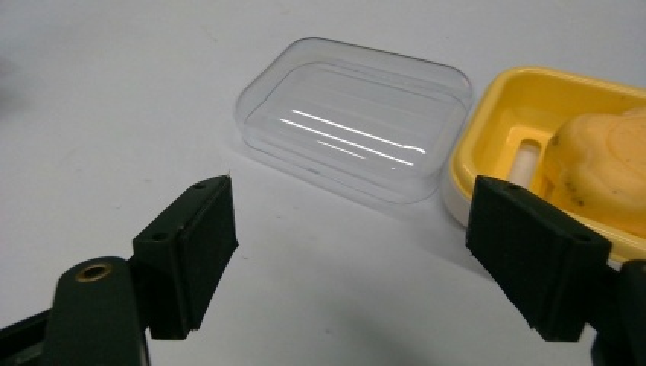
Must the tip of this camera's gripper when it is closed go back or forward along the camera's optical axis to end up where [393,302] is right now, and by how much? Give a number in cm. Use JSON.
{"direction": "forward", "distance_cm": 3.2}

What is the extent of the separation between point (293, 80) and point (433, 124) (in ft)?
0.347

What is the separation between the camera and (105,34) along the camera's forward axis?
0.317 metres

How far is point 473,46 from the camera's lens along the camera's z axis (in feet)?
0.801

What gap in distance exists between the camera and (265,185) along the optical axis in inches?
7.46

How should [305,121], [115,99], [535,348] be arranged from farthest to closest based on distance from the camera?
1. [115,99]
2. [305,121]
3. [535,348]

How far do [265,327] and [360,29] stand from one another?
23.6 centimetres

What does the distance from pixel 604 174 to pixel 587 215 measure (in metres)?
0.016

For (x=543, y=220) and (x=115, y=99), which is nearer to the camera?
(x=543, y=220)

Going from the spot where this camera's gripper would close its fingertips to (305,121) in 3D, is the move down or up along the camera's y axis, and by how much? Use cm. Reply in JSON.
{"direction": "up", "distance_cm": 4.7}

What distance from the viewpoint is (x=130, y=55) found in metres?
0.290

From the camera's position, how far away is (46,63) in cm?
29.6

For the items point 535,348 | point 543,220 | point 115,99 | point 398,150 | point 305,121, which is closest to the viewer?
point 543,220

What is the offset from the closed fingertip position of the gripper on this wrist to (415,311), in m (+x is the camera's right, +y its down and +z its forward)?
(0.031, 0.049, 0.029)

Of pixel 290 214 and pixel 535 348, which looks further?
pixel 290 214

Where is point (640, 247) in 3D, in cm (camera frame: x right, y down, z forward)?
(10.7, 2.2, 11.1)

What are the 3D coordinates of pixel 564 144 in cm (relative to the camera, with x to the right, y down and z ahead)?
(10.0, -1.6, 13.6)

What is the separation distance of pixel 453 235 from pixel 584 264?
3.77 inches

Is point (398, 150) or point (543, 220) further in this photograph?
point (398, 150)

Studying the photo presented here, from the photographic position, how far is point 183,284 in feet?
0.218

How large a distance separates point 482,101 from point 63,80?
32.4 cm

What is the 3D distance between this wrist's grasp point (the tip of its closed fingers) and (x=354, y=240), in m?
0.056

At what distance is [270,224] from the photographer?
0.174 m

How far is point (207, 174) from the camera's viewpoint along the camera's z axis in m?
0.199

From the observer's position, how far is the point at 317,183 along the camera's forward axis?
18.6 centimetres

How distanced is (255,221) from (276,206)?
1.4 cm

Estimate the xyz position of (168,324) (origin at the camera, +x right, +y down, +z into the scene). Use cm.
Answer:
(-3.1, 2.9, 6.7)
